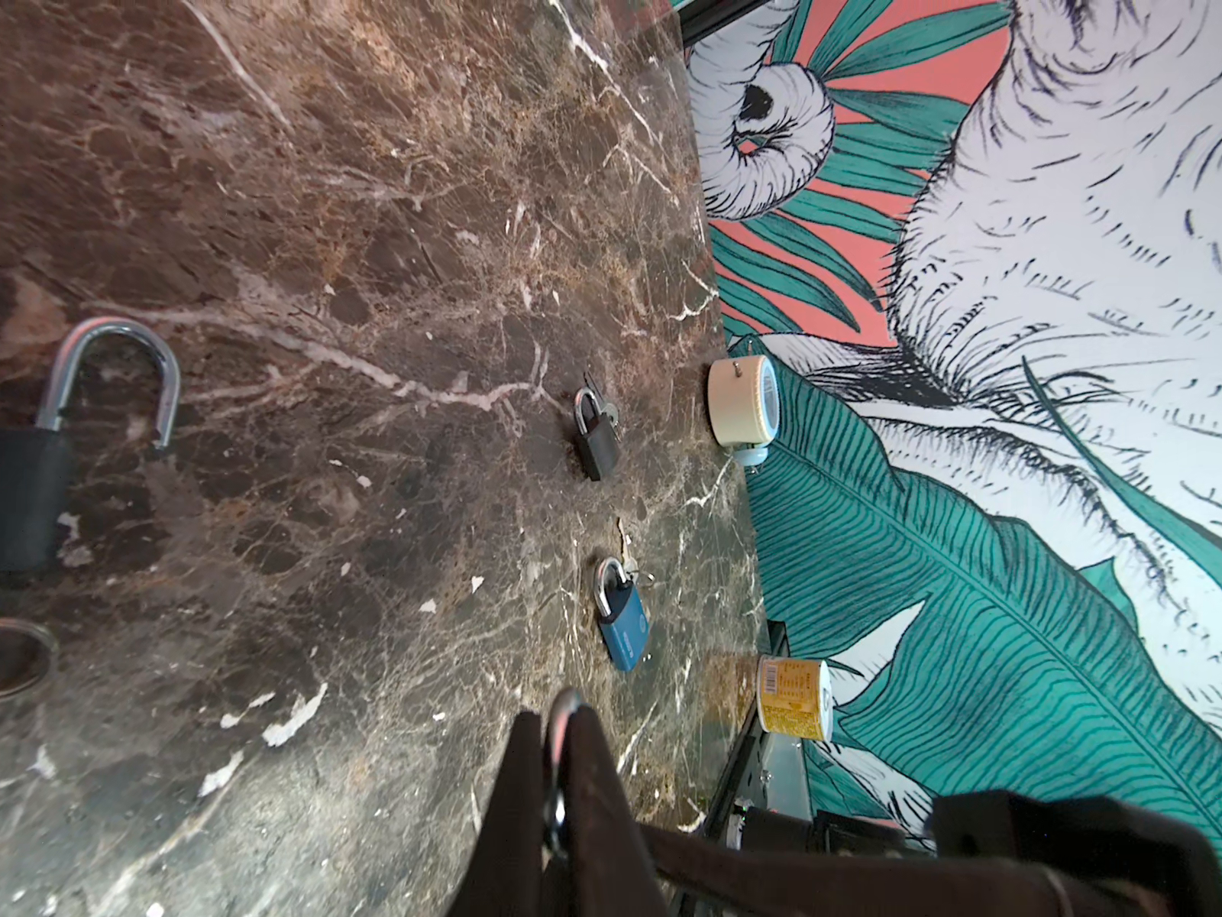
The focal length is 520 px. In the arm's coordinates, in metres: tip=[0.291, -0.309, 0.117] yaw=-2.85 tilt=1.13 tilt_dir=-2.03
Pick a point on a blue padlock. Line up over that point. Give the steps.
Blue padlock: at (621, 609)
Where the gripper would land: (258, 685)
Gap right in the picture ≈ 0.203 m
Gap up in the picture ≈ 0.013 m
Picture right, in the arm's axes = (cos(yaw), sin(yaw)) = (cos(-2.85), sin(-2.85)) = (-0.958, -0.287)
Picture up, in the arm's axes = (-sin(yaw), cos(yaw)) = (0.287, -0.958)
Move = gap right × picture right + gap up × picture up = 0.203 × (-0.958, -0.287) + 0.013 × (0.287, -0.958) = (-0.191, -0.071) m
Target = tip + move = (0.291, -0.309) + (-0.191, -0.071) = (0.100, -0.380) m
Distance to move = √((-0.191)² + (-0.071)²) = 0.204 m
Lined up before moving (within 0.02 m)? 0.204 ≥ 0.02, so no
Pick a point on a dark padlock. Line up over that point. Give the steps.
Dark padlock: at (595, 428)
Where the gripper would land: (258, 685)
Gap right in the picture ≈ 0.173 m
Gap up in the picture ≈ 0.111 m
Picture right, in the arm's axes = (cos(yaw), sin(yaw)) = (cos(-2.85), sin(-2.85)) = (-0.958, -0.287)
Picture up, in the arm's axes = (-sin(yaw), cos(yaw)) = (0.287, -0.958)
Move = gap right × picture right + gap up × picture up = 0.173 × (-0.958, -0.287) + 0.111 × (0.287, -0.958) = (-0.134, -0.156) m
Target = tip + move = (0.291, -0.309) + (-0.134, -0.156) = (0.157, -0.465) m
Distance to move = √((-0.134)² + (-0.156)²) = 0.206 m
Lined up before moving (within 0.02 m)? 0.206 ≥ 0.02, so no
